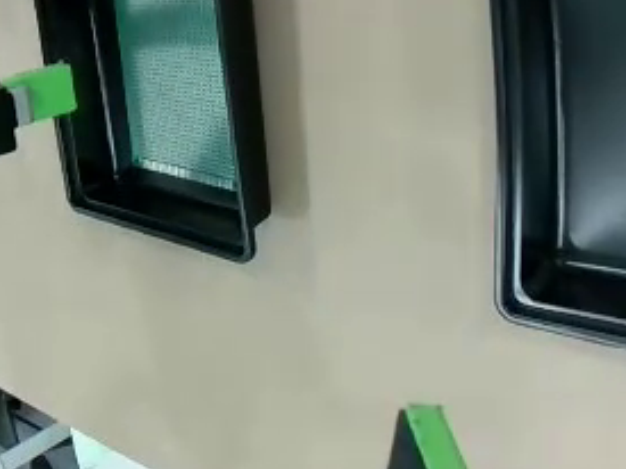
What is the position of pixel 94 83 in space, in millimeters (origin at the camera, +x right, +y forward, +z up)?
(-115, 419, 80)

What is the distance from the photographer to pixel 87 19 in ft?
1.339

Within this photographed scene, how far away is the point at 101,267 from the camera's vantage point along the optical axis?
488 mm

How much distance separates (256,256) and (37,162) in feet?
0.594

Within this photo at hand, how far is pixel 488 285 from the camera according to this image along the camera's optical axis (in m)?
0.324

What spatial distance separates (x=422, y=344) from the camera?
0.356 m

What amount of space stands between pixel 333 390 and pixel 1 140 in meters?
0.197

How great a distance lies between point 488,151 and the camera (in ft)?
1.000

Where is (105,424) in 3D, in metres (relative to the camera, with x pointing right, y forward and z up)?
(-0.142, 0.552, -0.135)

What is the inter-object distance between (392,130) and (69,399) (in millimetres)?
364

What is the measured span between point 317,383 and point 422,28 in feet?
0.610

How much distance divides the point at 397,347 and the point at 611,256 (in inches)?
4.50

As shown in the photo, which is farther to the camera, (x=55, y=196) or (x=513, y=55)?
(x=55, y=196)

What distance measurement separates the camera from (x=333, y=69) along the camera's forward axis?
1.097 ft

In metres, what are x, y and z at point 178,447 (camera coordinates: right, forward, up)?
(-0.082, 0.503, -0.135)

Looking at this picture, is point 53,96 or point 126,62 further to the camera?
point 126,62

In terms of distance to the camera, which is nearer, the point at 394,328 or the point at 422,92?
the point at 422,92

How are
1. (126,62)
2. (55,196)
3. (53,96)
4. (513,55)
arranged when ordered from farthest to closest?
(55,196) > (126,62) > (53,96) > (513,55)

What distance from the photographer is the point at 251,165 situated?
1.173 feet

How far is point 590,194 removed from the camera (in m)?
0.282

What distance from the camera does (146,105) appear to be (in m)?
0.409

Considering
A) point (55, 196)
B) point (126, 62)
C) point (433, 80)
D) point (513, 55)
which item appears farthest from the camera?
point (55, 196)

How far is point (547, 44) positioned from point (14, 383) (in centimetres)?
51.6
